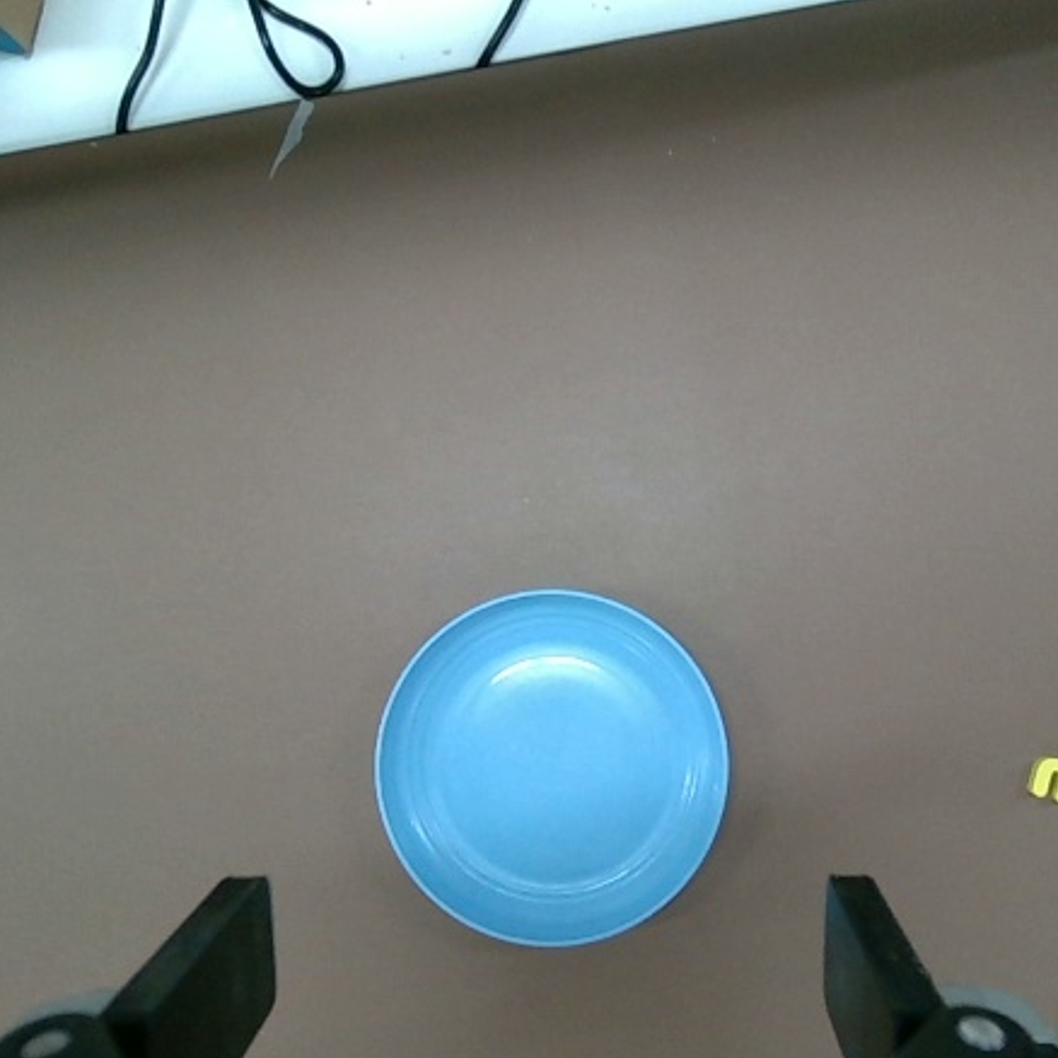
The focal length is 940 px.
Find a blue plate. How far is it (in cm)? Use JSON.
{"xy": [551, 742], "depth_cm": 54.1}
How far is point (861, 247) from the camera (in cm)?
56.8
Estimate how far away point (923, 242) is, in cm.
56.8
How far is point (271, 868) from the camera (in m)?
0.542
